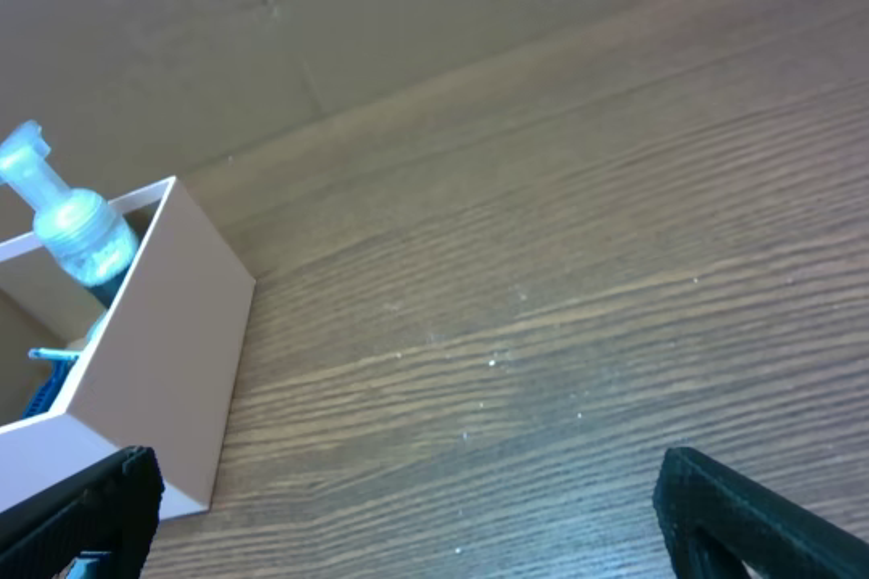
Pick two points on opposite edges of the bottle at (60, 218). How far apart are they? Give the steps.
Physical size ≈ 3.8 cm
Endpoints: (39, 238), (90, 192)
Size in pixels = sqrt((90 - 39)^2 + (238 - 192)^2) = 69 px
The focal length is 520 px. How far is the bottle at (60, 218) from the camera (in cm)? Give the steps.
Distance = focal length * physical size / size in pixels = 520 * 3.8 / 69 = 28.6 cm
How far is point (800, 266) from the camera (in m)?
0.26
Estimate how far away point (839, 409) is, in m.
0.21
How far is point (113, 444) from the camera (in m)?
0.23
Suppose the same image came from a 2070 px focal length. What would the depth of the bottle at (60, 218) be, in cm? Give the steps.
Distance = focal length * physical size / size in pixels = 2070 * 3.8 / 69 = 114.0 cm
